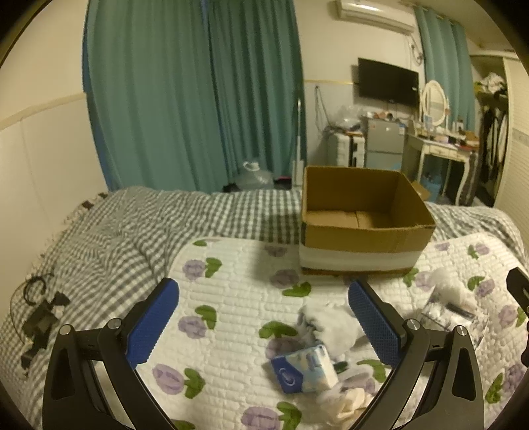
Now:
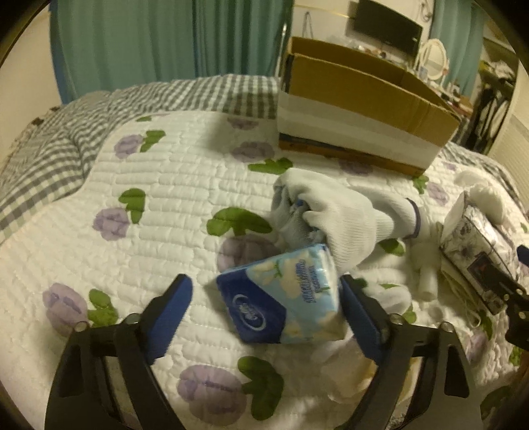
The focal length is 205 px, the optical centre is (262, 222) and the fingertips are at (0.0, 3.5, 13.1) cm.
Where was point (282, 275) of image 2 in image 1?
[300, 359]
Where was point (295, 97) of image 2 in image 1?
[309, 248]
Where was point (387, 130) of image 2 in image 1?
[373, 256]
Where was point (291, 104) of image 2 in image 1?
[306, 252]
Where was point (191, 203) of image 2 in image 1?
[247, 319]
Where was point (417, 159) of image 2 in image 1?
[402, 264]
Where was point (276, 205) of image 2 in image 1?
[300, 323]
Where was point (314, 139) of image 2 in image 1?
[324, 269]
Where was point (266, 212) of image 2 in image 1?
[294, 323]
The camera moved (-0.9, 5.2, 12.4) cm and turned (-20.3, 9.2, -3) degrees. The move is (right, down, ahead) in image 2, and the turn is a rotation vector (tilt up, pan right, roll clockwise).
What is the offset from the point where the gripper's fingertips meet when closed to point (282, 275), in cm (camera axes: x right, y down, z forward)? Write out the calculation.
Match in image 1: (300, 359)
Lens distortion: too large to triangulate
Depth ~ 9.7 cm
Right of the camera = (x - centre x) * depth / focal length = (282 - 262) * 9.7 / 205 = 0.9 cm
Down from the camera = (y - centre y) * depth / focal length = (275 - 222) * 9.7 / 205 = 2.5 cm
From the fingertips = (right, down, depth) - fingertips = (0.9, 2.5, 9.7) - (0.0, 3.5, 13.1) = (0.9, -1.0, -3.4) cm
Is that point where the fingertips would close? maybe
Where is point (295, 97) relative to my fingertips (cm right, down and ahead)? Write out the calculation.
Match in image 1: (309, 248)
Lens distortion: too large to triangulate
Depth ~ 16.0 cm
Right of the camera ~ 3.0 cm
Down from the camera ~ -11.4 cm
From the fingertips = (right, down, depth) - fingertips = (3.0, -11.4, 16.0) - (0.0, 3.5, 13.1) = (3.0, -14.9, 2.9) cm
Is that point where the fingertips would close? no
